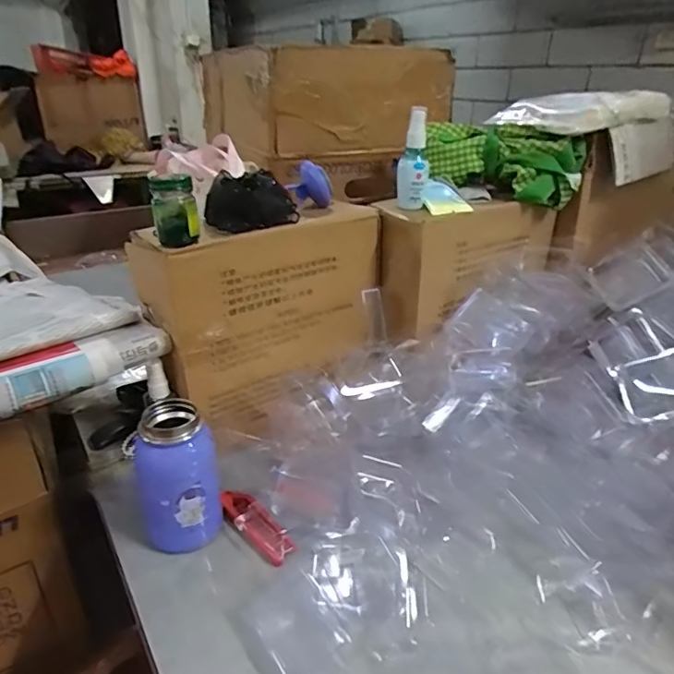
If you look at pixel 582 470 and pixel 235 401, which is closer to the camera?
pixel 582 470

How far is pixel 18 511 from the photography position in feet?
1.972

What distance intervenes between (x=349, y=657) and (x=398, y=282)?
43.3 cm

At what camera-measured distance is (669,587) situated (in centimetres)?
48.4

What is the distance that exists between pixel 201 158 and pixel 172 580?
0.580m

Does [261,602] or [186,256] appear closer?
[261,602]

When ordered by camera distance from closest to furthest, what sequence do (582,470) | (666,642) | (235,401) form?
(666,642)
(582,470)
(235,401)

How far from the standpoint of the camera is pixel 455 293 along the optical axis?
0.716 m

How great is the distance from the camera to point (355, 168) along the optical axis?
2.878 feet

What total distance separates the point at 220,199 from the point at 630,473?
0.547 metres

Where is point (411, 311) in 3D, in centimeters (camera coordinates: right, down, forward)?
(9.8, -3.3, 69.8)

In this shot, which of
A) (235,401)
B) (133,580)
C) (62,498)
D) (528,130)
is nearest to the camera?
(133,580)

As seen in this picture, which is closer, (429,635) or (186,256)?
(429,635)

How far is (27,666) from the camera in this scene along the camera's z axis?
0.713 metres

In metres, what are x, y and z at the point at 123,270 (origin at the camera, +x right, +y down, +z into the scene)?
(-0.547, -0.169, 1.357)

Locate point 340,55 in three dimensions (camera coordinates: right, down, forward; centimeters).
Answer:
(0.5, -42.7, 80.5)

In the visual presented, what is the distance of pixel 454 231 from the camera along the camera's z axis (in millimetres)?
676

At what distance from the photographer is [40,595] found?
26.90 inches

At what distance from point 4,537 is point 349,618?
0.419 meters

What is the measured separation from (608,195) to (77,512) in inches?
48.26

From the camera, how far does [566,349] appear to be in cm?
67.2

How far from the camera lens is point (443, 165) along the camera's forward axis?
764mm

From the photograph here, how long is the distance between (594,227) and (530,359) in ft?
0.830
